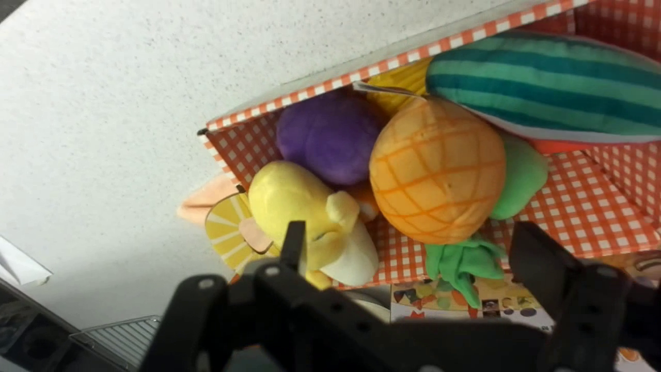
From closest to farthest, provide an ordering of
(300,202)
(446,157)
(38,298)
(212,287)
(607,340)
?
(607,340) → (212,287) → (446,157) → (300,202) → (38,298)

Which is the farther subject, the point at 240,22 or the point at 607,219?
the point at 240,22

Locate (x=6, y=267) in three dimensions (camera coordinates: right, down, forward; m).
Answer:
(-0.491, 0.122, 0.573)

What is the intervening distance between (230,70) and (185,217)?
7.70 inches

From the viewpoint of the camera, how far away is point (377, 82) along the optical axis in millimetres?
275

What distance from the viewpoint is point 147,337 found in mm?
644

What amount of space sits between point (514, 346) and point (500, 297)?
250 millimetres

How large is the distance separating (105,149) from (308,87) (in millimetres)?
286

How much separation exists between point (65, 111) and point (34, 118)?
1.59 inches

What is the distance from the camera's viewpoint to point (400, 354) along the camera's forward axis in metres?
0.074

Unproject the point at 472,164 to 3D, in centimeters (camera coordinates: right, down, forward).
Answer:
(7.7, -1.2, 20.8)

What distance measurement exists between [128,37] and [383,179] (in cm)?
24.5

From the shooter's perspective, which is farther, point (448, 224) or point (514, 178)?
point (514, 178)

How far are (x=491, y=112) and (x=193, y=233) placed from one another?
1.223 ft

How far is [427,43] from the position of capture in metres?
0.193

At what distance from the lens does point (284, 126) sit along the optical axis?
28.2 cm

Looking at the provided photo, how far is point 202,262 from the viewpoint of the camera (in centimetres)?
49.2

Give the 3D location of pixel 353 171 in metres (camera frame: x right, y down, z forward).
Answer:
(0.015, -0.010, 0.256)

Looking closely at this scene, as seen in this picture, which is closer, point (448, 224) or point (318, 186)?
point (448, 224)

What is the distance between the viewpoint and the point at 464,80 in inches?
7.80

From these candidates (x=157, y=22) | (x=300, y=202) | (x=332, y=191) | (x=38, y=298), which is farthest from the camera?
(x=38, y=298)

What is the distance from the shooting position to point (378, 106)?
28.2 cm

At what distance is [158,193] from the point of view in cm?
42.1
